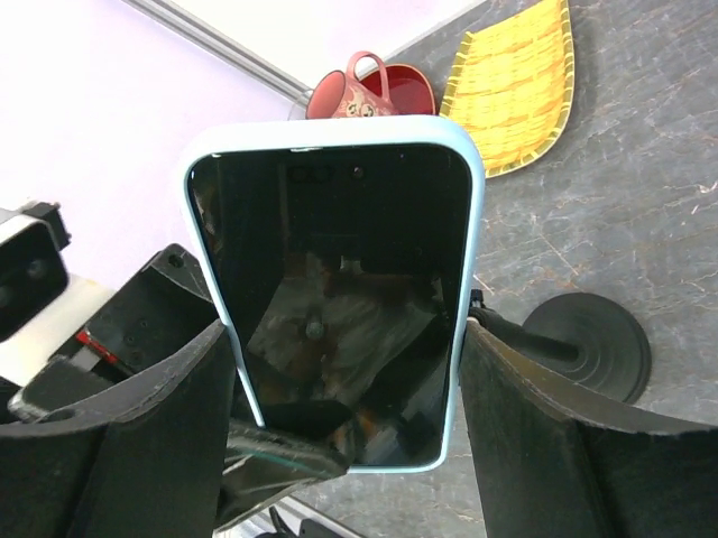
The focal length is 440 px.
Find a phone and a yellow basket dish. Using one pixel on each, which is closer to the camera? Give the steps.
Phone: pixel (334, 226), depth ≈ 11.4 cm
Yellow basket dish: pixel (509, 84), depth ≈ 51.1 cm
Depths: 11.4 < 51.1
Closer: phone
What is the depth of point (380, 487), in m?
0.517
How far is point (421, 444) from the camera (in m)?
0.173
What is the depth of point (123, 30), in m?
0.686
